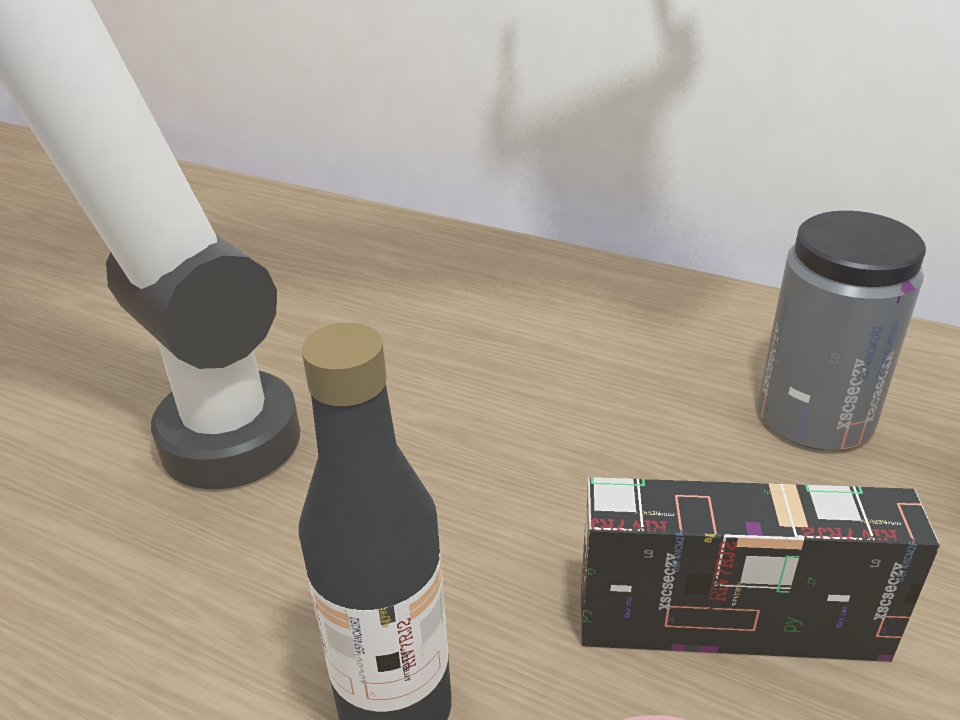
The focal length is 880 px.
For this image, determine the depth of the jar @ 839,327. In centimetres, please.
~54.5cm.
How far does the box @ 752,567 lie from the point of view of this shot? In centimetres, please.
~43.8cm.
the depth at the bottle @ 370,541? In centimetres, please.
~35.3cm.
